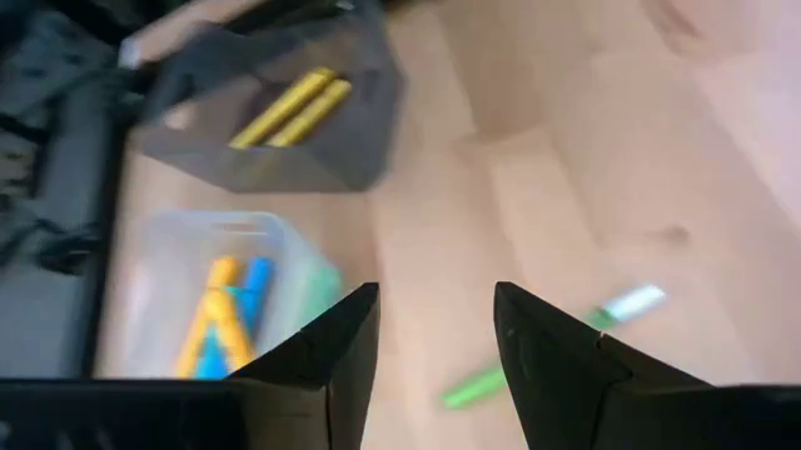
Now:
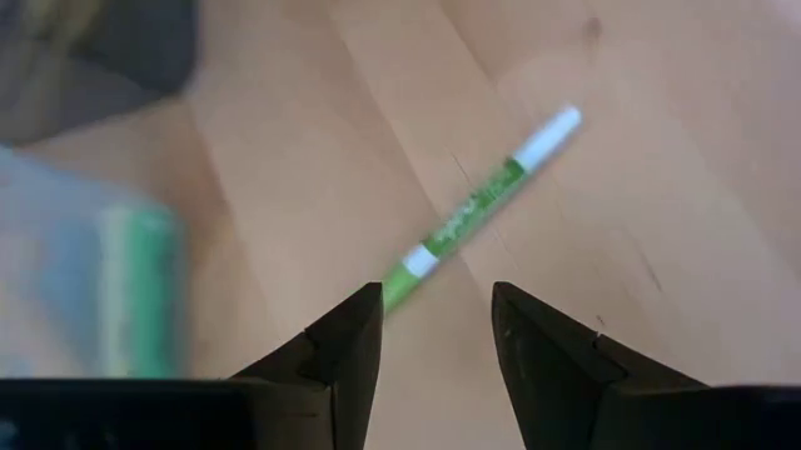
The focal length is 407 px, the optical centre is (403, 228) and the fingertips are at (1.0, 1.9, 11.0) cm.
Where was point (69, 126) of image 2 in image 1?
[278, 190]
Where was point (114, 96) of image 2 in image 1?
[318, 181]
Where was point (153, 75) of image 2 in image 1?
[349, 172]
